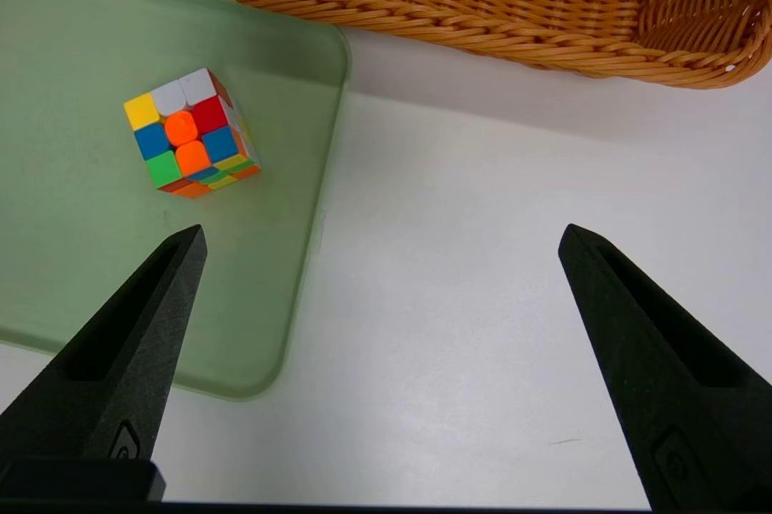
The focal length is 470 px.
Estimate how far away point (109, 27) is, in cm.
32.9
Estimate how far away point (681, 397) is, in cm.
7.3
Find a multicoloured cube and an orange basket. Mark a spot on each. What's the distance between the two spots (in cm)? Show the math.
Multicoloured cube: pixel (186, 122), depth ≈ 26.9 cm
Orange basket: pixel (710, 51), depth ≈ 23.9 cm
Difference across the image ≈ 28.4 cm
Depth difference = 26.9 − 23.9 = 3.0 cm
Distance = √(difference across the image² + depth difference²) = √(28.4² + 3.0²) = 28.6 cm
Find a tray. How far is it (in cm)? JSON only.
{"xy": [37, 65], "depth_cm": 33.2}
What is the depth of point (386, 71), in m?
0.320
